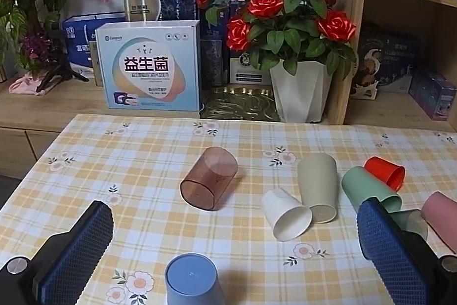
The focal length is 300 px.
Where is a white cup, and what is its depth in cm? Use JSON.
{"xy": [288, 219], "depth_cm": 43.6}
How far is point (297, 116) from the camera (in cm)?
76.1
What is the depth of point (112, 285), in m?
0.351
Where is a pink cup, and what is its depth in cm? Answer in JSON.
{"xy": [450, 219], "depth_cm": 38.2}
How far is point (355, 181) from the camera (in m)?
0.480
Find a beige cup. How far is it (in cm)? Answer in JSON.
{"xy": [318, 181], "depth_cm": 47.2}
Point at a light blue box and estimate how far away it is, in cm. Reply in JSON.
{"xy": [148, 61], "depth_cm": 77.0}
